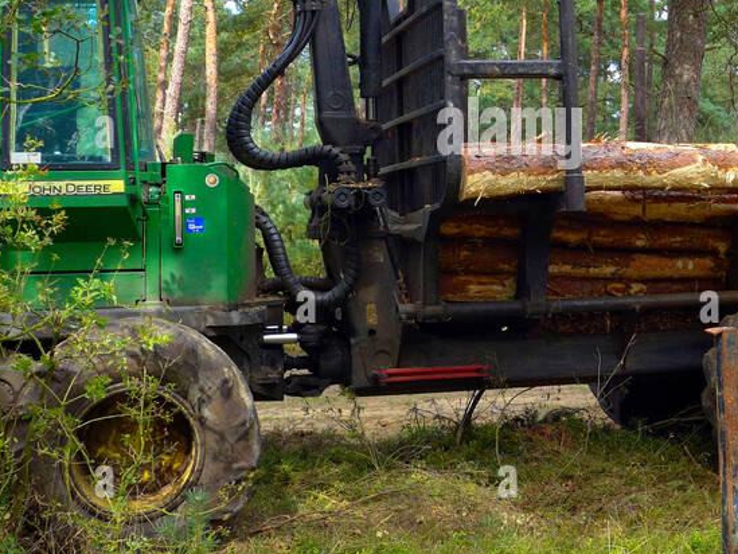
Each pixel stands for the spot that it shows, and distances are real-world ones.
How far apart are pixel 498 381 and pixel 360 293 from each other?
3.39ft

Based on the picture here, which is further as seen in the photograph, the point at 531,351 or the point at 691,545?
the point at 531,351

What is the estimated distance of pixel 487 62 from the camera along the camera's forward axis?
5426 mm

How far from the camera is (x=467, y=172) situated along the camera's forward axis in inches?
208

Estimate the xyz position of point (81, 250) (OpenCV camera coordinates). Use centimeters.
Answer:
(-150, -15, 563)

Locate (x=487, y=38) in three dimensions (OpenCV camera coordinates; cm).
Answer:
(335, -676, 2799)

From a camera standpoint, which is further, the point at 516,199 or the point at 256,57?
the point at 256,57

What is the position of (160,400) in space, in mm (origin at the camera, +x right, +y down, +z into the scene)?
(-1036, 614, 5388)

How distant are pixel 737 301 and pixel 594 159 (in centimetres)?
171

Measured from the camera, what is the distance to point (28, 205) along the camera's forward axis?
5.18 meters

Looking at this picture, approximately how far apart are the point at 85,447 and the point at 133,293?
2.68 ft

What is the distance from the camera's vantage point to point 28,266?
5.05m

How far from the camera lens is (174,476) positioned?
18.2 ft

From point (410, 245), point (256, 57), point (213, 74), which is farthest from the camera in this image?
point (256, 57)

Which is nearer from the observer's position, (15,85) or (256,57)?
(15,85)

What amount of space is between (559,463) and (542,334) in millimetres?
912

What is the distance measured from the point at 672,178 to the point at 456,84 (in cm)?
147

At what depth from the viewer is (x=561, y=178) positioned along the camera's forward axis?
18.1 feet

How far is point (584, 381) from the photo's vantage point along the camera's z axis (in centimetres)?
657

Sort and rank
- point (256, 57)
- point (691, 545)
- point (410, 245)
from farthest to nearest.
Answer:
1. point (256, 57)
2. point (410, 245)
3. point (691, 545)

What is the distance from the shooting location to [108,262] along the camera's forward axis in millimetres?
5661

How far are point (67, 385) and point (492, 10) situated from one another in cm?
1898

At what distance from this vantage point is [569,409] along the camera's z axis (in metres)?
8.02
